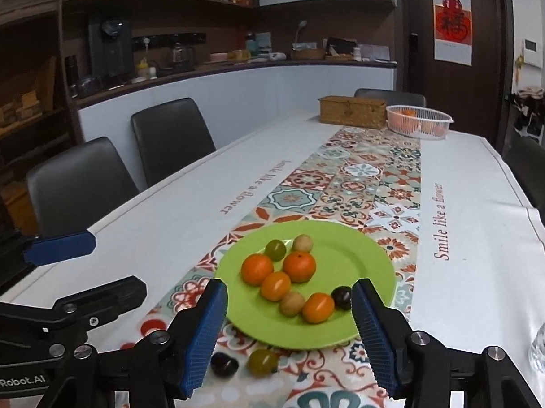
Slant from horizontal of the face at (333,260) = 5°
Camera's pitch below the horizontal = 29°
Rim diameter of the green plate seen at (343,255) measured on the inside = 0.19 m
